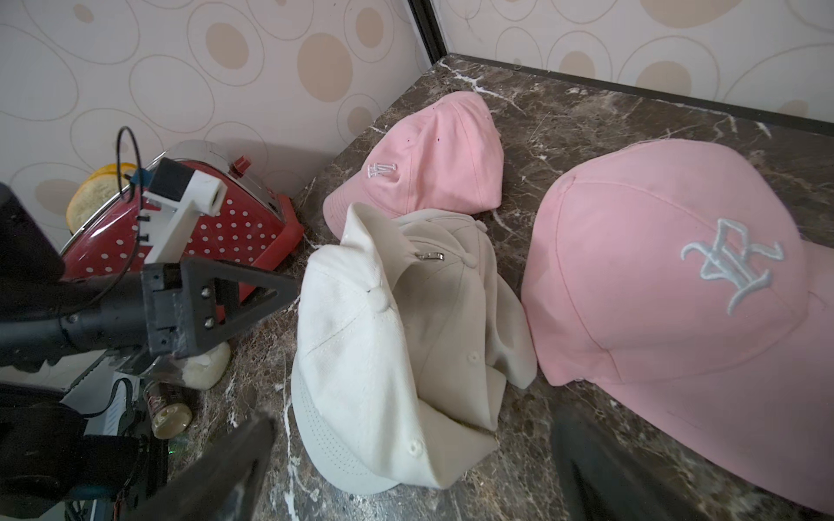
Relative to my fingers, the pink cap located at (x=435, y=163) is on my right.
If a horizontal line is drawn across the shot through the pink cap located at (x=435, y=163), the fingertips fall below it.
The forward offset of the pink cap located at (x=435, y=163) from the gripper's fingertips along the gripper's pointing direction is 28.2 centimeters.
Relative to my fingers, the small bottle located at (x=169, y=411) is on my left.
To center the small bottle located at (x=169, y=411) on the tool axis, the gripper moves 31.8 centimeters left and 24.2 centimeters down.
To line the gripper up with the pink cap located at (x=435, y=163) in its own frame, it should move 2.0 centimeters right and 3.0 centimeters up.
